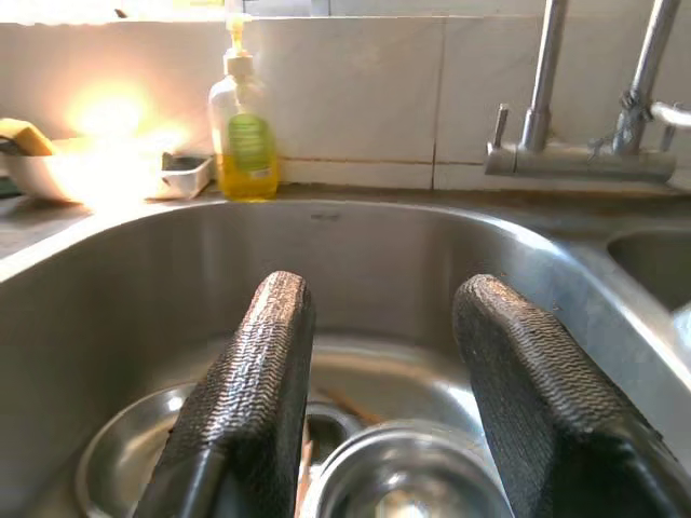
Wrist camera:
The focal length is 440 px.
### Give the depth of the spot at pixel (659, 327) relative to the camera.
25.7 centimeters

### How far does the camera sit from the spot at pixel (332, 460)?
33.2 centimeters

### Can you tell how far the spot at pixel (299, 377) is from the camera?
7.5 centimeters

